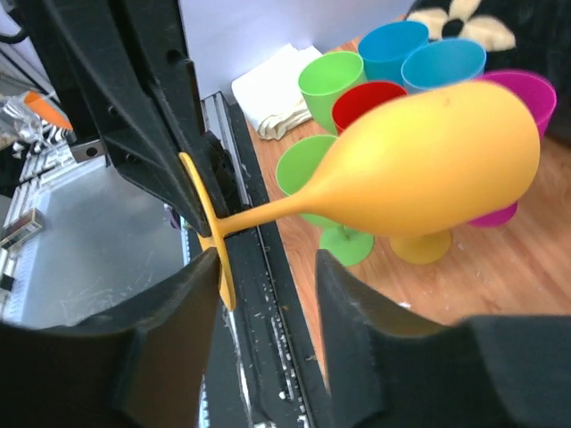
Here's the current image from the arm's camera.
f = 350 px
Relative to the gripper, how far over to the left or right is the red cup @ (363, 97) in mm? 100mm to the right
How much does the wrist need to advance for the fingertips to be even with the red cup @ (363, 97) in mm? 279mm
